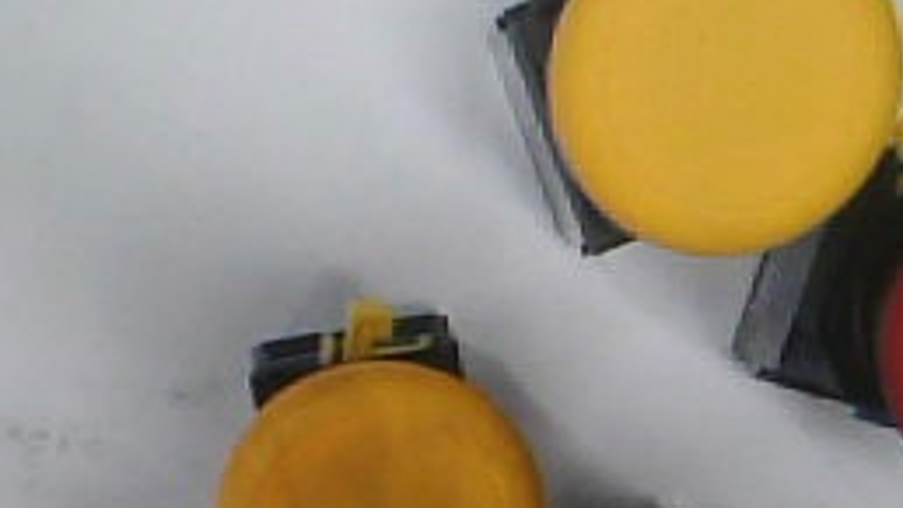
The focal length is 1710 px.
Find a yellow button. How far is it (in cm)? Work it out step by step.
Location: (729, 40)
Edge pixels: (551, 77), (901, 77)
Apparent size = 901 - 551 = 350 px
Physical size ≈ 3.8 cm
Depth = focal length · physical size / apparent size = 1710 · 3.8 / 350 = 18.6 cm
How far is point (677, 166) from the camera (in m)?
0.19
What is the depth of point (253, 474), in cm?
19.5
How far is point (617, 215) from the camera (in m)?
0.19
